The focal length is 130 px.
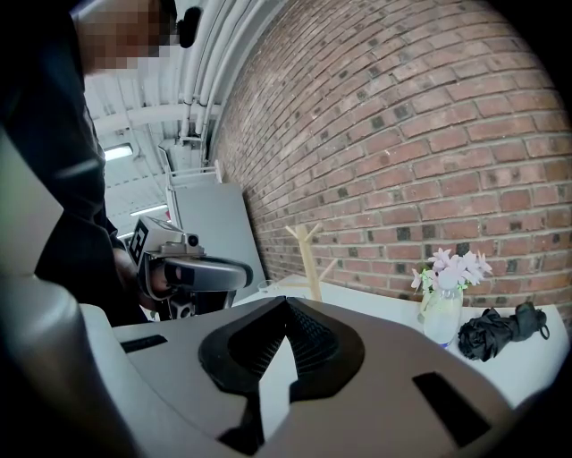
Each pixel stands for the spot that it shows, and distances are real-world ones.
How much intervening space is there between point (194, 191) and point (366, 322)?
3.604 ft

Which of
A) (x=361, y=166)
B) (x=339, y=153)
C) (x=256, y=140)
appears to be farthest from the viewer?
(x=256, y=140)

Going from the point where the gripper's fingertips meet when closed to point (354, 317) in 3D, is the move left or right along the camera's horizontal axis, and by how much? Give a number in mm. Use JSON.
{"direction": "right", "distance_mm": 48}

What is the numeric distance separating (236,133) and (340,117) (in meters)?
1.05

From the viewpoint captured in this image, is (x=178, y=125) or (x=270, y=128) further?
(x=178, y=125)

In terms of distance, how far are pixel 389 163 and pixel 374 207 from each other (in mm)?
149

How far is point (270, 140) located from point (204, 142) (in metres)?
1.64

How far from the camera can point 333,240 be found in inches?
22.34

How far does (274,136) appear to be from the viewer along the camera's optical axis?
67.5cm

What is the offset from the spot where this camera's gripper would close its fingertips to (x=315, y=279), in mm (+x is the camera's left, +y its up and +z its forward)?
(-63, -44, 156)

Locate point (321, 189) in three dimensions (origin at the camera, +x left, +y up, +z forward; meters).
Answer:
(-0.143, 0.180, 0.547)

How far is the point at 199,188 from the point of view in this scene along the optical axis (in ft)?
2.81

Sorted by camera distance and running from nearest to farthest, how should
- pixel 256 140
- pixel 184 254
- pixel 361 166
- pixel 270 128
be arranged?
1. pixel 184 254
2. pixel 361 166
3. pixel 270 128
4. pixel 256 140

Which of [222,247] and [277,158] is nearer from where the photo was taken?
[277,158]

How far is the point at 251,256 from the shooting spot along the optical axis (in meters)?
1.07

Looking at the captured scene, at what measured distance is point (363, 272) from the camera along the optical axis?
48.6 centimetres

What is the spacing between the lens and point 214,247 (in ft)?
2.94

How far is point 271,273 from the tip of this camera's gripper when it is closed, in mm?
1108

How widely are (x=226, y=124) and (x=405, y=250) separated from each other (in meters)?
1.79

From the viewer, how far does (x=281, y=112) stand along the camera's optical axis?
0.58 meters

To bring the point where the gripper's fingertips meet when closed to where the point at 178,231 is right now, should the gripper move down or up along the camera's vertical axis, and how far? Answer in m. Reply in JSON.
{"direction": "up", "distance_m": 0.054}

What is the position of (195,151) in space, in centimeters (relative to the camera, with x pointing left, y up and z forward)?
(149.5, 130.0, 175.3)

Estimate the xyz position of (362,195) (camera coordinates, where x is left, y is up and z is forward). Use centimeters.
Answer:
(-25.8, 12.5, 42.3)

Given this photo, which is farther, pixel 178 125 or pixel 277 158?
pixel 178 125

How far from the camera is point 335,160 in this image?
46.0 centimetres

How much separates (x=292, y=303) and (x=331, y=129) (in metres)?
0.58

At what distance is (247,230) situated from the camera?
106.2 cm
